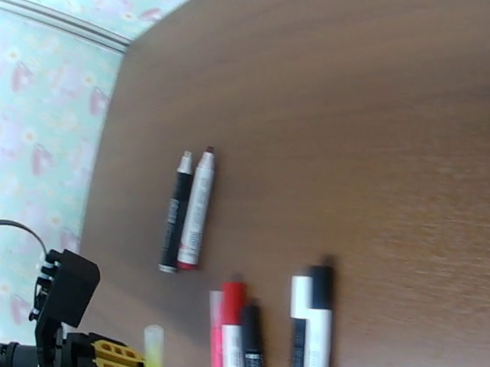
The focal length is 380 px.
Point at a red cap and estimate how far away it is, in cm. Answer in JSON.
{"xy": [235, 289], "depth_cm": 32.2}
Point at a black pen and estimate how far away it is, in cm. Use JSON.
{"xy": [183, 178], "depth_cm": 41.1}
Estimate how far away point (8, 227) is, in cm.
62.5
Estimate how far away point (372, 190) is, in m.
0.257
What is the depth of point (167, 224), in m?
0.409
